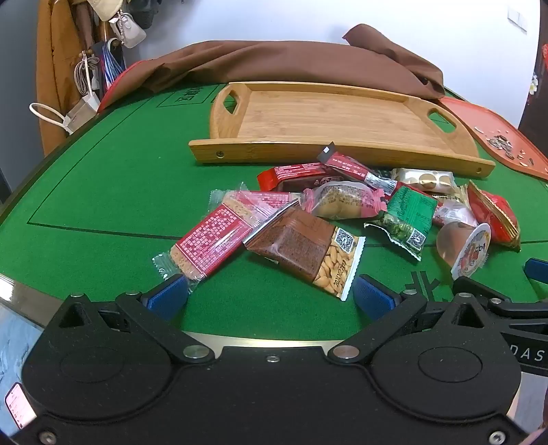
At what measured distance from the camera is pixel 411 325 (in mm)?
76

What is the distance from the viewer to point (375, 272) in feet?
0.53

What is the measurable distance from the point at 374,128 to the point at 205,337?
31.4 cm

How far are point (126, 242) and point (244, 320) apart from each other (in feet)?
0.38

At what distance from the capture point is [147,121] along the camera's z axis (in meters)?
0.37

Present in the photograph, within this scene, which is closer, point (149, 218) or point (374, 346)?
point (374, 346)

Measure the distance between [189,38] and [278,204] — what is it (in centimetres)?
105.3

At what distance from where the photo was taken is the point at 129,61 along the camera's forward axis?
90.4cm

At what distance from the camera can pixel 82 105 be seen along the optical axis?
2.224 feet

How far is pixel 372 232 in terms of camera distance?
18.6 cm

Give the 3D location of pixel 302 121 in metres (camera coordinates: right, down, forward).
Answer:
(0.039, -0.122, 0.315)

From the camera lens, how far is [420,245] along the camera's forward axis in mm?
162

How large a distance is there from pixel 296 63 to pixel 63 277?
547 mm

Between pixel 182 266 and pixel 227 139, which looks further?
pixel 227 139

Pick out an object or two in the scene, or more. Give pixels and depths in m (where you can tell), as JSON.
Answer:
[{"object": "green pea packet", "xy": [403, 212], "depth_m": 0.173}, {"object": "brown cloth", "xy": [274, 61], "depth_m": 0.481}, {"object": "brown almond packet", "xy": [304, 250], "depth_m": 0.159}, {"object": "red cracker packet", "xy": [212, 240], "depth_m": 0.169}, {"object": "coat", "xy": [51, 67]}, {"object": "orange tray", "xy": [496, 133]}]

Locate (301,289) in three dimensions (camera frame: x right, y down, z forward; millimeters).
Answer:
(17, 46, 153)

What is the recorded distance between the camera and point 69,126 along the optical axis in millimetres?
612

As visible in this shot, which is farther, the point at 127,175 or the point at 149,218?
the point at 127,175
